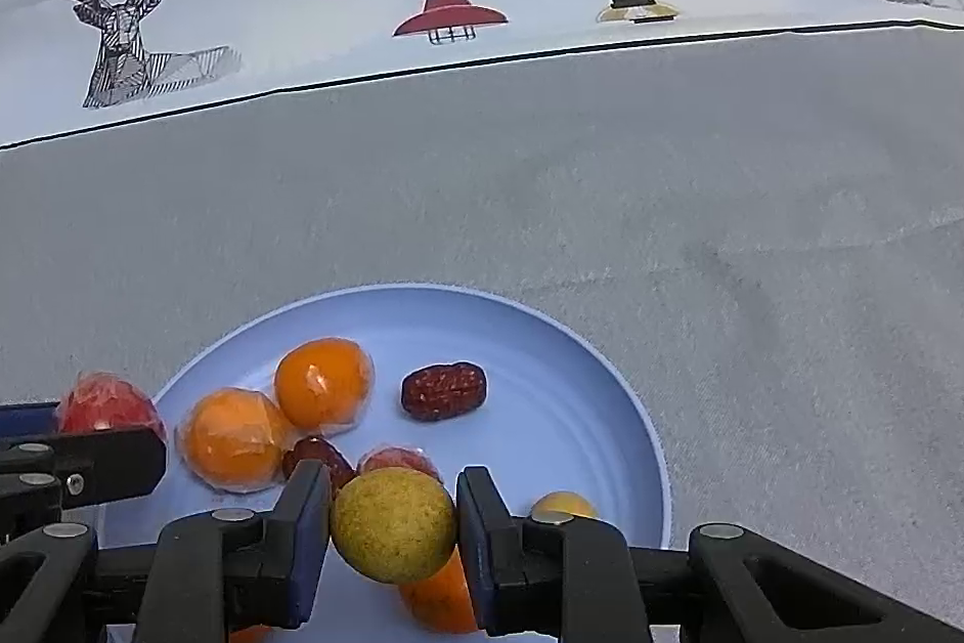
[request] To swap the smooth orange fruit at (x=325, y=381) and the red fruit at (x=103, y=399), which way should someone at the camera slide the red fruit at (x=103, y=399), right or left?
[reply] right
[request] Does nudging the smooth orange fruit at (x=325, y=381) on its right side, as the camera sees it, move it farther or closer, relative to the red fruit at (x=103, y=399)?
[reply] closer
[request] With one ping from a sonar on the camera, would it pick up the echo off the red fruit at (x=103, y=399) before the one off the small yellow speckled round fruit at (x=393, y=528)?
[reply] no
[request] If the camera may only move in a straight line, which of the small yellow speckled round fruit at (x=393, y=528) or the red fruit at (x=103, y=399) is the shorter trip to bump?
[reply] the small yellow speckled round fruit
